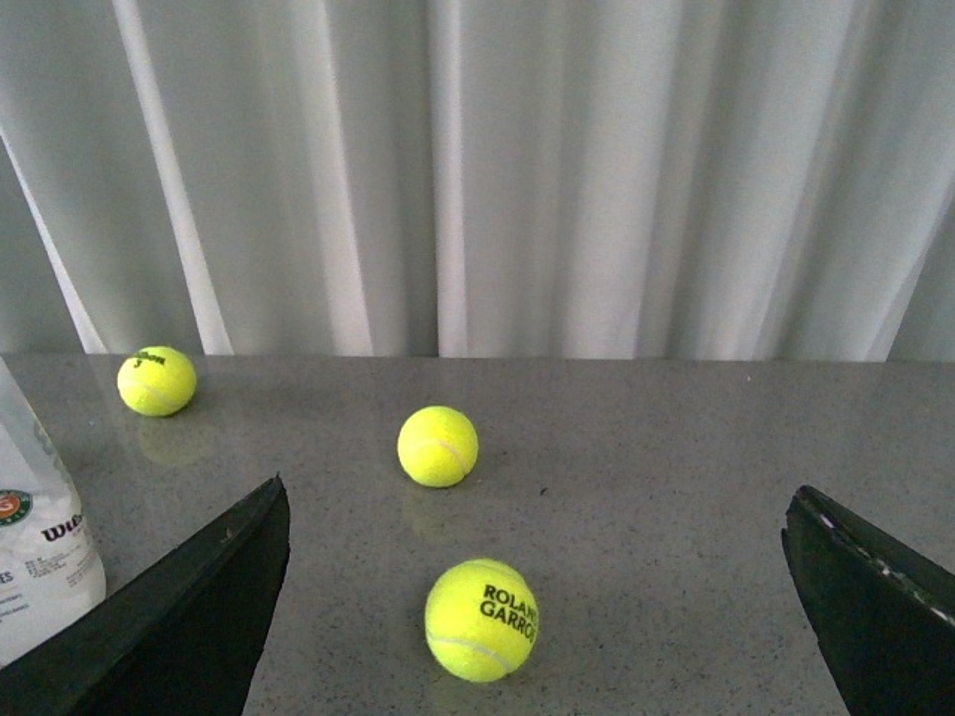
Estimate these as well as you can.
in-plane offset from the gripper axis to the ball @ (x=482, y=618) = 0.6 cm left and 21.9 cm down
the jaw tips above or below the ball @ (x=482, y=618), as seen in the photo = above
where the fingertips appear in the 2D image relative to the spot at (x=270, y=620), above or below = above
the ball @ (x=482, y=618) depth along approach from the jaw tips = 14.1 cm
